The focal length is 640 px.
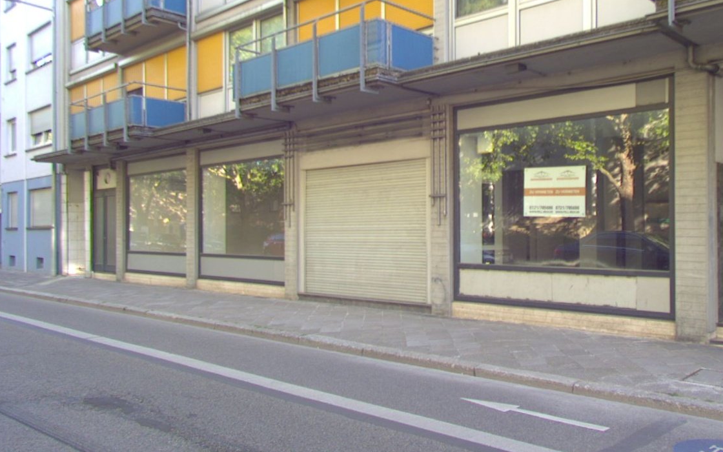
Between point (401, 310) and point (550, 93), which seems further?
point (401, 310)

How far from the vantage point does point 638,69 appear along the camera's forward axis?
8014 millimetres

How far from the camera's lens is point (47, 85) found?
2325cm

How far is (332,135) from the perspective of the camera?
1256 centimetres

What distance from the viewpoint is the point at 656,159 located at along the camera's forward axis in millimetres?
15999

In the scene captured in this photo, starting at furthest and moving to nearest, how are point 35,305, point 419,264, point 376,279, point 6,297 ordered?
1. point 6,297
2. point 35,305
3. point 376,279
4. point 419,264

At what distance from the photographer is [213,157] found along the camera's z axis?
618 inches

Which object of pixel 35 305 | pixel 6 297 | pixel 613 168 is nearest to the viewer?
pixel 613 168

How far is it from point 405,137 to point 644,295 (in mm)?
4869

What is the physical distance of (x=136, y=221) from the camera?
1931 cm

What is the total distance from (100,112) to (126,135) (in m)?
1.70

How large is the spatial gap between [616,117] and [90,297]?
12716 millimetres

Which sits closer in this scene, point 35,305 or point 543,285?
point 543,285

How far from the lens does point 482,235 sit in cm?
1080

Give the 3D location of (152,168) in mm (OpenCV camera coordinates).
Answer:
(-5548, -1514, 17858)

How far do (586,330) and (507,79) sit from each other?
3.70m

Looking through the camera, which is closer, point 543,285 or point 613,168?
point 543,285

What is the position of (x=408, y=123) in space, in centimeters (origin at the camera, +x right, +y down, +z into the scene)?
(83, -172, 1110)

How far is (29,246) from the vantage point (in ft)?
80.7

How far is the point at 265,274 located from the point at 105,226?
8.14m

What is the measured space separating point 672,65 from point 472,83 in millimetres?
2901

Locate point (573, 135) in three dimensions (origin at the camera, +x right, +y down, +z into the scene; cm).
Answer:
(348, -145, 1027)

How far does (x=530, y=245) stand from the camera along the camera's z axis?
792 inches
